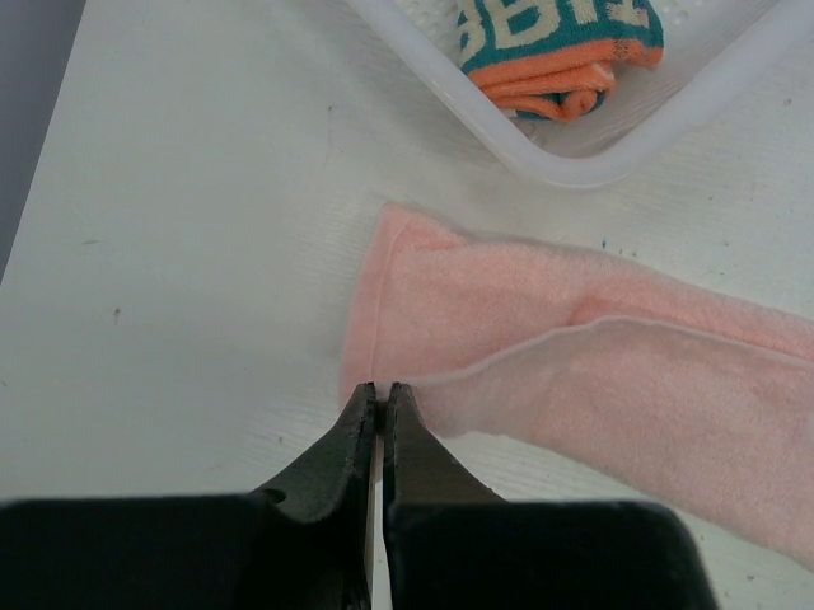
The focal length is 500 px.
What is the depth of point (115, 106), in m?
0.315
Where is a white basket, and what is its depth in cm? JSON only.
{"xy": [541, 153], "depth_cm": 19.2}
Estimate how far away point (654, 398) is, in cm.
26.5
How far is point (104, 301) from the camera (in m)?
0.309
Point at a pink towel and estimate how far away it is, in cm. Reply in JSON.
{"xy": [668, 384], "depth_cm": 26.4}
